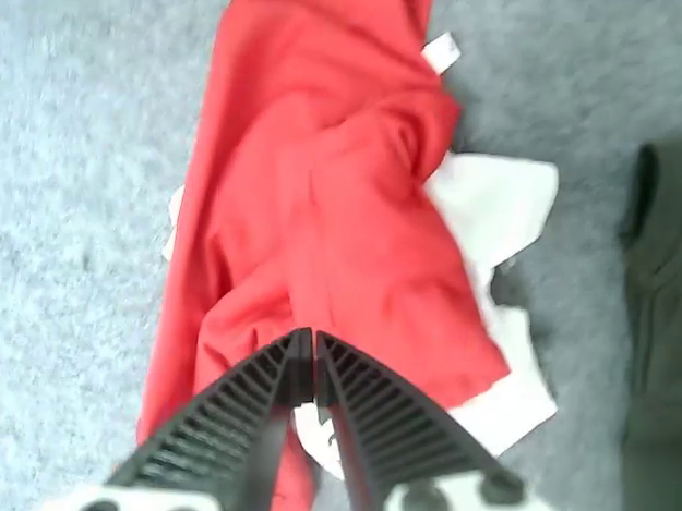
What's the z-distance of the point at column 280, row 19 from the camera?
9.1 in
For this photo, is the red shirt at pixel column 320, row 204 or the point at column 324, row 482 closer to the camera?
The red shirt at pixel column 320, row 204
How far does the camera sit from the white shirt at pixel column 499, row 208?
9.0 in
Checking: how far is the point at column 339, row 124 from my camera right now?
7.8 in
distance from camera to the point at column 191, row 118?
11.2 in
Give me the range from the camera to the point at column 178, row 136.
11.2 in
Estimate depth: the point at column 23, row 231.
12.0 in
